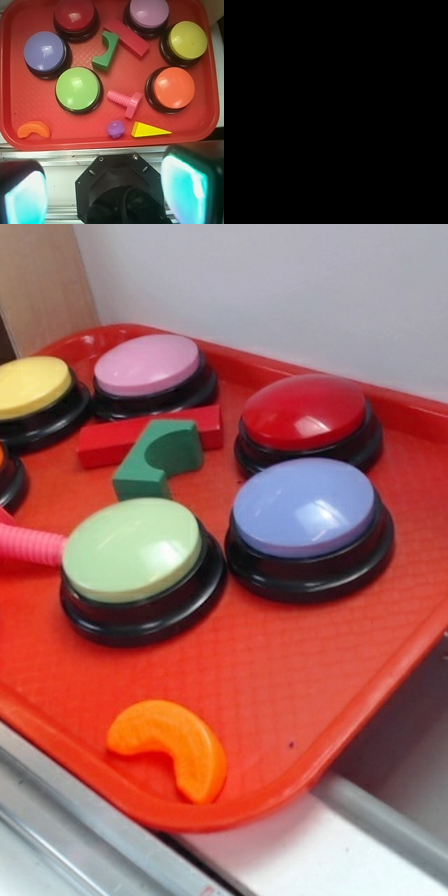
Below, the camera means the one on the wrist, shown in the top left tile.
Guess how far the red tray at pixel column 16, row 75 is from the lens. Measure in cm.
~27.6 centimetres
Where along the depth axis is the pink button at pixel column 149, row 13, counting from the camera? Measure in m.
~0.262 metres
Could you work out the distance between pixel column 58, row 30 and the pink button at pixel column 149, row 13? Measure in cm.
~16.3 centimetres
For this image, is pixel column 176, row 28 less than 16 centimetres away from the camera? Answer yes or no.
no
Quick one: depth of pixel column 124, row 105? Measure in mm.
~266 millimetres
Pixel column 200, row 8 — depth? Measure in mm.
~290 millimetres
